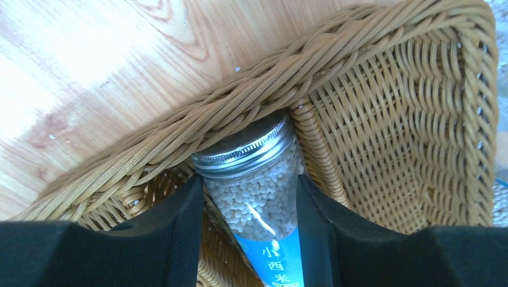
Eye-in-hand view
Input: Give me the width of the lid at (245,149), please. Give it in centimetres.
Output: Around 1.9 cm.
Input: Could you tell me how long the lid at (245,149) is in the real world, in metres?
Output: Around 0.051 m.
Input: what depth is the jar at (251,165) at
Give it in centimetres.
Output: Around 12.3 cm.
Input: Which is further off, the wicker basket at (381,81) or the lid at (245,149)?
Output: The wicker basket.
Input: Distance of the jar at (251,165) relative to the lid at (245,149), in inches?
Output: Around 0.4 in.
